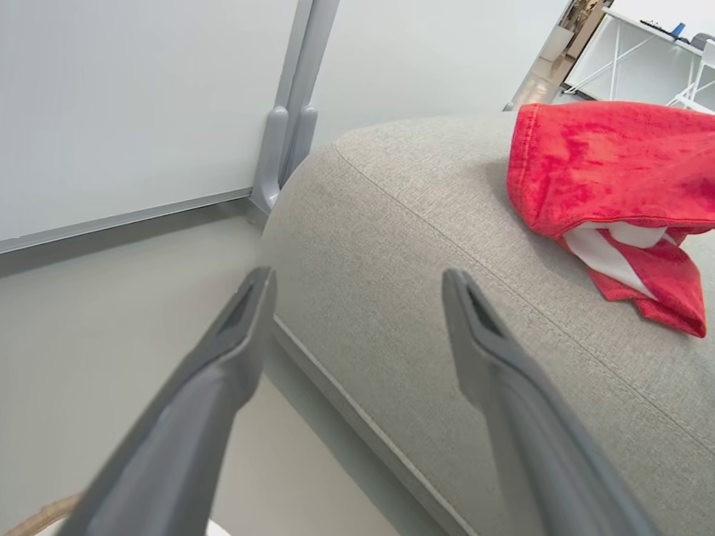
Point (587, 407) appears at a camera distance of 0.31 m.
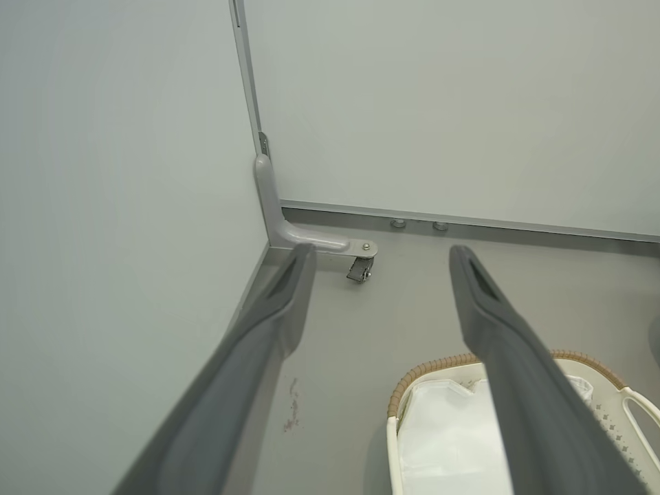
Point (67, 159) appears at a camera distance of 0.23 m.
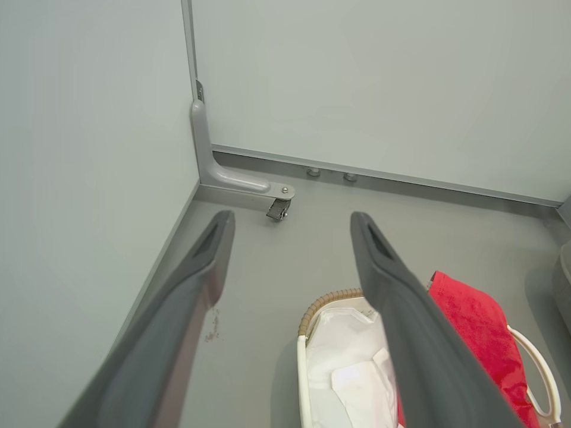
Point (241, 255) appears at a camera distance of 0.60 m.
